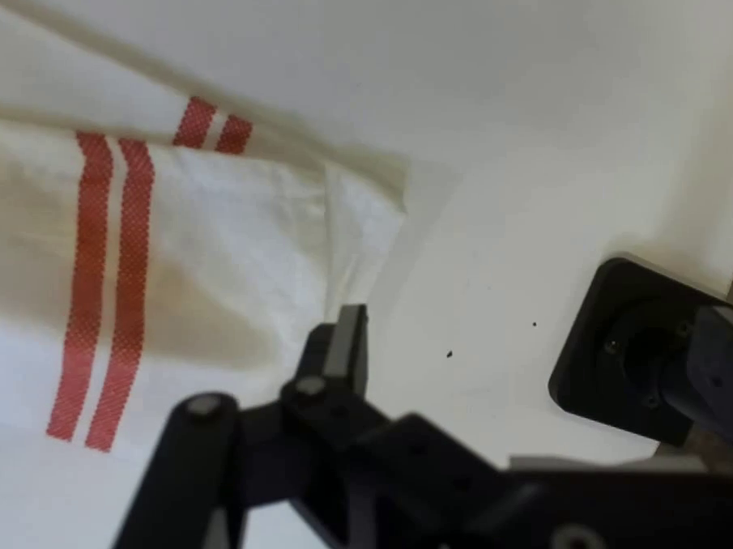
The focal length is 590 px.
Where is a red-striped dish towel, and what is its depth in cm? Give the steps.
Pixel: (139, 236)
Edges: (14, 424), (155, 81)
Span in the image = √((155 − 14)² + (424 − 81)²) = 371 px
Physical span ≈ 14.2 cm
Distance from the camera = focal length × physical span / span in the image = 590 × 14.2 / 371 = 22.6 cm
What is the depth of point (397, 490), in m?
0.088
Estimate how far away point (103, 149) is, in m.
0.217
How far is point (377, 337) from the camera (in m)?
0.262
